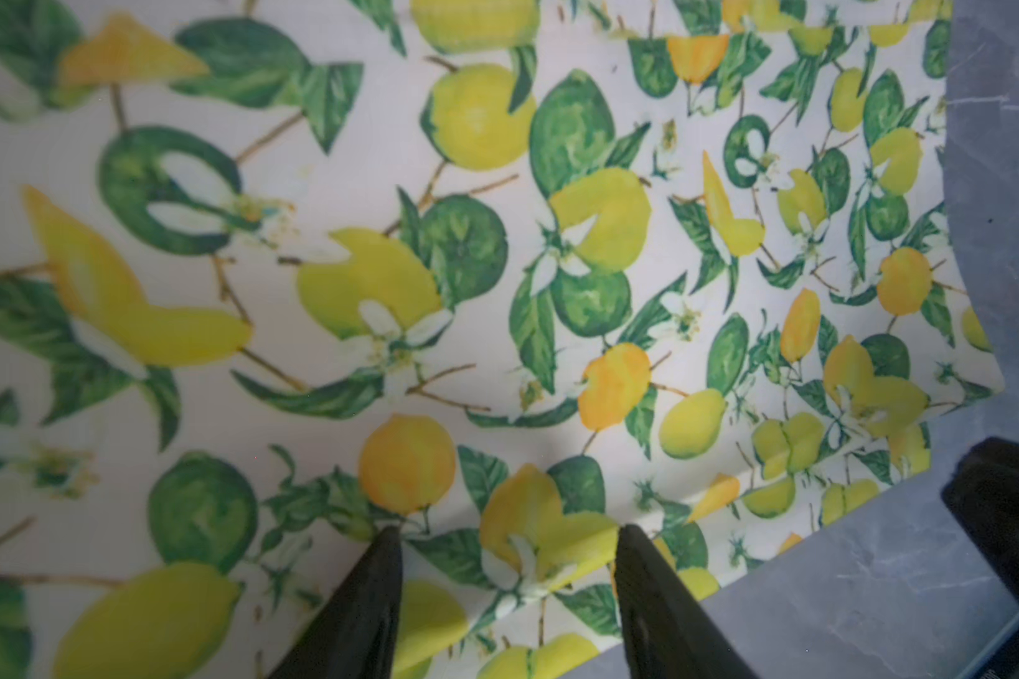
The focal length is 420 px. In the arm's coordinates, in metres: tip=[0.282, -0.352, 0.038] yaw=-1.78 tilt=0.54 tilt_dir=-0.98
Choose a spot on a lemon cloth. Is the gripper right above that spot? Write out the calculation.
Lemon cloth: pixel (467, 244)
Where the gripper would land: (496, 533)
Offset right in the image ≈ -0.010 m
Offset up in the image ≈ 0.064 m
Image right, in the arm's axes = (cos(yaw), sin(yaw)) = (cos(-1.78), sin(-1.78)) = (-0.208, -0.978)
Image up, in the arm's axes = (-sin(yaw), cos(yaw)) = (0.978, -0.208)
Move = offset right × image right + offset up × image up = -0.010 × (-0.208, -0.978) + 0.064 × (0.978, -0.208) = (0.065, -0.004) m
New position = tip + move = (0.282, -0.352) + (0.065, -0.004) = (0.347, -0.356) m
Length of the move = √(0.065² + (-0.004)²) = 0.065 m
Lined up (within 0.02 m)? 0.065 ≥ 0.02, so no
